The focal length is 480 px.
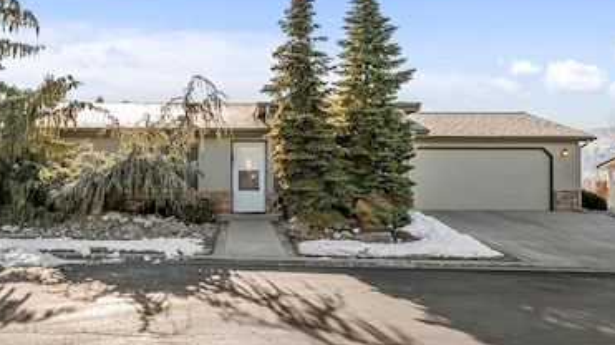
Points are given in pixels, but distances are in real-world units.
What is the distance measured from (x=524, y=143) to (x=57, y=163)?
47.7 ft

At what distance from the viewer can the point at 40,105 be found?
33.6 ft

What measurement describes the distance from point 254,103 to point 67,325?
1256 centimetres

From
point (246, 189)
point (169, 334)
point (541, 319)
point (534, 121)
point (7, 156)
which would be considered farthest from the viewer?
point (534, 121)

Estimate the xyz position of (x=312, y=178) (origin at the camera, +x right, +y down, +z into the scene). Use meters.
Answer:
(0.07, 0.11, 11.27)

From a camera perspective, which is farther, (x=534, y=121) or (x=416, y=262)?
(x=534, y=121)

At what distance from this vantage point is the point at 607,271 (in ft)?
30.8

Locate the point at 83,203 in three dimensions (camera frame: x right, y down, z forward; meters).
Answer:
(-5.22, 0.72, 10.69)

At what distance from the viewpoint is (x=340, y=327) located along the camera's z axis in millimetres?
5617

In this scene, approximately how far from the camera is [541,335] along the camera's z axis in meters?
5.77

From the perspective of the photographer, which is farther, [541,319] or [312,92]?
[312,92]

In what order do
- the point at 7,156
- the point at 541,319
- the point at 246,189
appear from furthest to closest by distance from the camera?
the point at 246,189 > the point at 7,156 > the point at 541,319

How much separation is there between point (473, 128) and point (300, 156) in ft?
29.2

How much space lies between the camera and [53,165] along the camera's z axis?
1086 centimetres

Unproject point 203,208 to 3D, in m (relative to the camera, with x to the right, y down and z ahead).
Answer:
(-2.68, 0.89, 12.07)

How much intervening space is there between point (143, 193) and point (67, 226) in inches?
73.4

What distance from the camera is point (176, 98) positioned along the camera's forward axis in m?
12.0

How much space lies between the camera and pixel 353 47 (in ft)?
39.5

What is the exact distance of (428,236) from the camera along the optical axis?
1165cm

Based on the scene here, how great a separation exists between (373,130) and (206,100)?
4.23 metres

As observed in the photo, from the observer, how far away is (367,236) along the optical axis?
11055mm

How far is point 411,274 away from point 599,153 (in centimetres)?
2008
